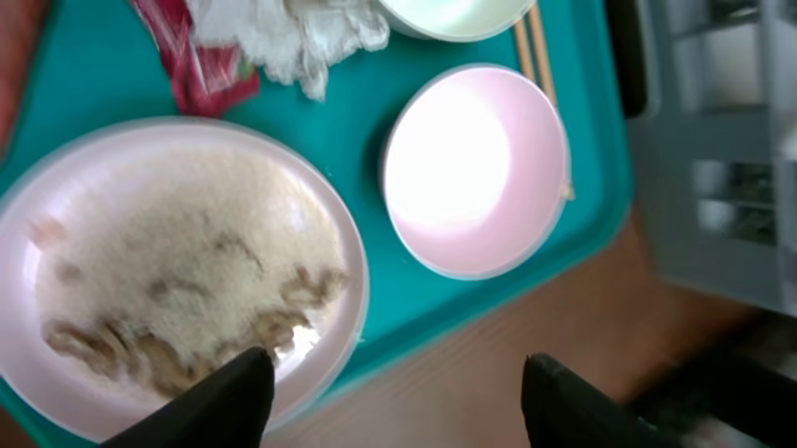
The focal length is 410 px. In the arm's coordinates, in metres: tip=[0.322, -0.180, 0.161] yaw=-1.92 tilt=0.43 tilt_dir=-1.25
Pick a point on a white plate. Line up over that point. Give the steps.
White plate: at (174, 260)
Spot straight below the gripper: (308, 230)
Error right in the picture ≈ -0.072 m
Error up in the picture ≈ -0.011 m
Picture right, in the arm's axes = (cos(yaw), sin(yaw)) = (cos(-1.92), sin(-1.92)) = (-0.342, -0.940)
Picture up, in the arm's axes = (-sin(yaw), cos(yaw)) = (0.940, -0.342)
Move = error right × picture right + error up × picture up = -0.072 × (-0.342, -0.940) + (-0.011) × (0.940, -0.342) = (0.014, 0.071) m
New position = tip + move = (0.322, -0.180) + (0.014, 0.071) = (0.336, -0.109) m
Length of the move = √(0.014² + 0.071²) = 0.072 m
Lined up before moving (within 0.02 m)? 0.072 ≥ 0.02, so no
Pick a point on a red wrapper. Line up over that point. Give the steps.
Red wrapper: at (187, 69)
Spot straight below the gripper: (308, 230)
Error right in the picture ≈ -0.057 m
Error up in the picture ≈ 0.087 m
Picture right, in the arm's axes = (cos(yaw), sin(yaw)) = (cos(-1.92), sin(-1.92)) = (-0.342, -0.940)
Picture up, in the arm's axes = (-sin(yaw), cos(yaw)) = (0.940, -0.342)
Move = error right × picture right + error up × picture up = -0.057 × (-0.342, -0.940) + 0.087 × (0.940, -0.342) = (0.101, 0.024) m
New position = tip + move = (0.322, -0.180) + (0.101, 0.024) = (0.423, -0.156) m
Length of the move = √(0.101² + 0.024²) = 0.104 m
Lined up before moving (within 0.02 m)? 0.104 ≥ 0.02, so no
